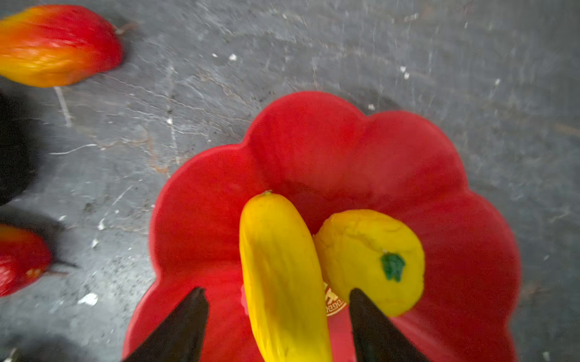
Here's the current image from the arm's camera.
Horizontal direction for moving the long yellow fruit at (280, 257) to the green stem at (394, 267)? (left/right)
right
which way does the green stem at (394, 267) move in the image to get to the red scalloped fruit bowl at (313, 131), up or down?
up
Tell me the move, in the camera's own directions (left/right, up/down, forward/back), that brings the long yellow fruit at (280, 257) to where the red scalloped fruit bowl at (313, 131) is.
2.4 cm right, 7.5 cm up, 2.8 cm forward
